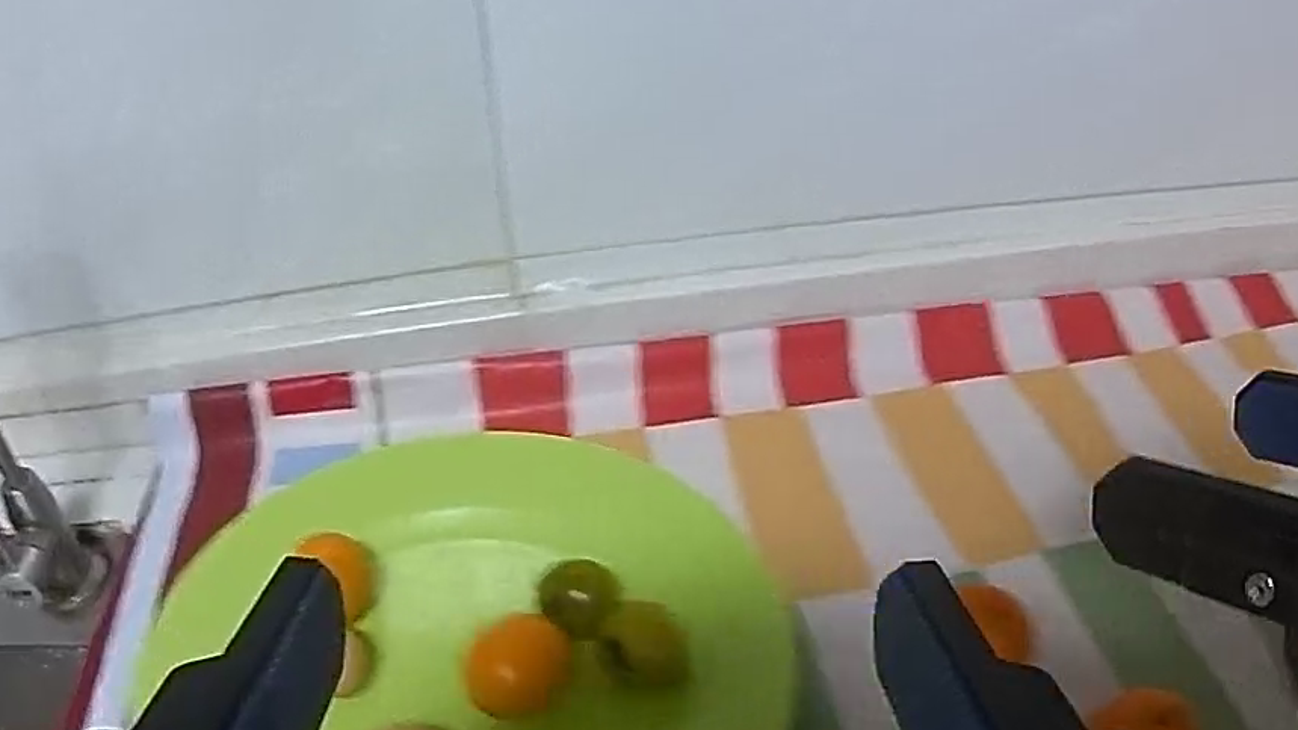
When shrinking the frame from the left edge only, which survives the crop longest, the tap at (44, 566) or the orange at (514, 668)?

the orange

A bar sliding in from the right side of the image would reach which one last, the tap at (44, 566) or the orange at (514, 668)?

the tap

